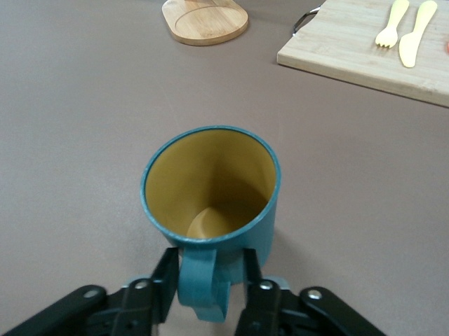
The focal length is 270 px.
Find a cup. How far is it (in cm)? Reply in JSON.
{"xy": [211, 182], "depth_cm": 22.2}
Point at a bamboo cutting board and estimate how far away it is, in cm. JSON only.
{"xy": [334, 47], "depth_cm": 37.3}
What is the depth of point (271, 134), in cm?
30.8
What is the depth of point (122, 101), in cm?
37.5
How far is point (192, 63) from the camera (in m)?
0.415
